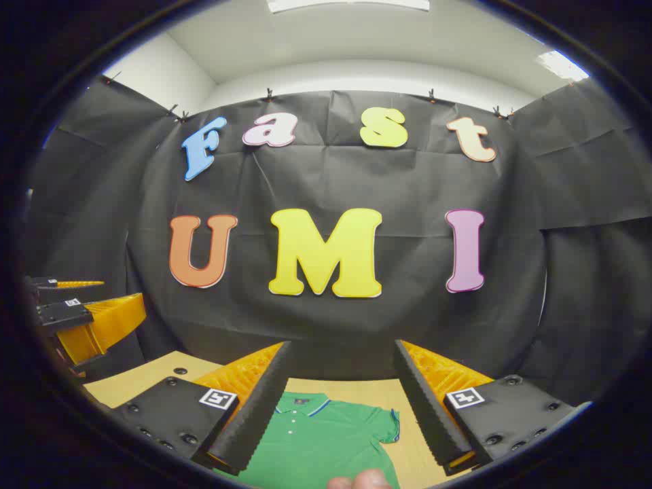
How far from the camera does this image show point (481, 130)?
2.124 feet

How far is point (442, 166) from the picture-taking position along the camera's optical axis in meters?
0.662

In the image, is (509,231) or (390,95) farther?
(390,95)

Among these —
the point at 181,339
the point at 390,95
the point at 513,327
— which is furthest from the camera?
the point at 390,95

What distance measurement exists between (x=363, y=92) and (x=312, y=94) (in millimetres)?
226

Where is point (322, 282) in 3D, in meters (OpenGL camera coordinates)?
(-0.012, -0.130, -0.649)

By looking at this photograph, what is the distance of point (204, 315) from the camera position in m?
0.647

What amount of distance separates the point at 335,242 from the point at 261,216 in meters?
0.270

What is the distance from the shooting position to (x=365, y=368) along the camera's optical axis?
0.609 metres

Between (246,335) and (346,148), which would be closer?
(246,335)

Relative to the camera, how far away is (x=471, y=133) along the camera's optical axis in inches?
25.83

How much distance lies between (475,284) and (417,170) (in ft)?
1.608

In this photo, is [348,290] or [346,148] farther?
[346,148]

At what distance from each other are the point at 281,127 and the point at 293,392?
3.517 feet

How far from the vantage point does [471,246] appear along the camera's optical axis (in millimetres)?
590

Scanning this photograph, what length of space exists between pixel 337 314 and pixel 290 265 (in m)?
0.225

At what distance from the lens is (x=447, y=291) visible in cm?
59.2

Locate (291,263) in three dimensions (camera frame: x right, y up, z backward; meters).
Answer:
(-0.110, -0.066, -0.670)

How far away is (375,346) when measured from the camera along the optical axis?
1.998 feet

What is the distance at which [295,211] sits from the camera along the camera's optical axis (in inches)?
27.29

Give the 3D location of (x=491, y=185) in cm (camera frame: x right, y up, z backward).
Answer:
(61.7, 26.3, -61.1)

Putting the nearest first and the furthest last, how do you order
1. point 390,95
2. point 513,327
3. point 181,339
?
point 513,327 < point 181,339 < point 390,95

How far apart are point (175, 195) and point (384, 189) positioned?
2.686 ft
